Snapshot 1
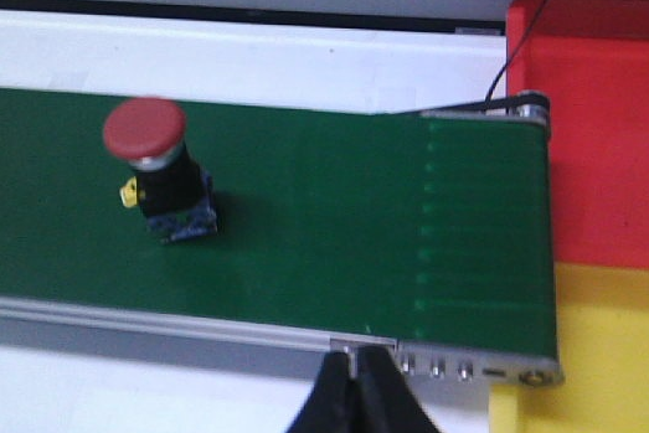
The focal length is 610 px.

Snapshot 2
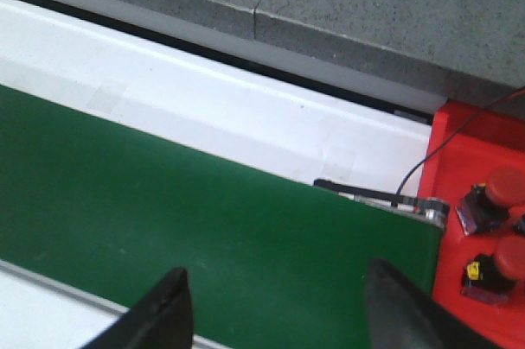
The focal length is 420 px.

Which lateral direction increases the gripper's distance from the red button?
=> Left.
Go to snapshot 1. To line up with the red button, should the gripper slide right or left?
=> Left.
